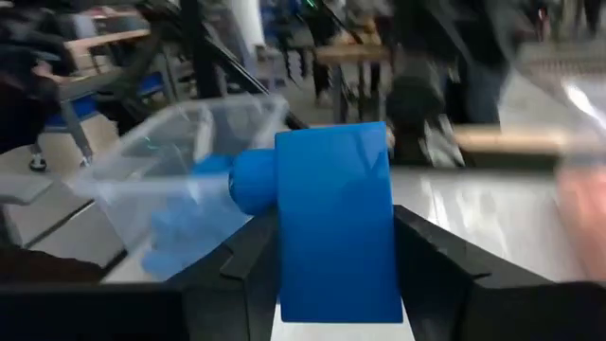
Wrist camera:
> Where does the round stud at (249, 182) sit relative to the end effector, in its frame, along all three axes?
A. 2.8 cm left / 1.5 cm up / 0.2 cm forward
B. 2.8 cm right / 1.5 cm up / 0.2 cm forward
A
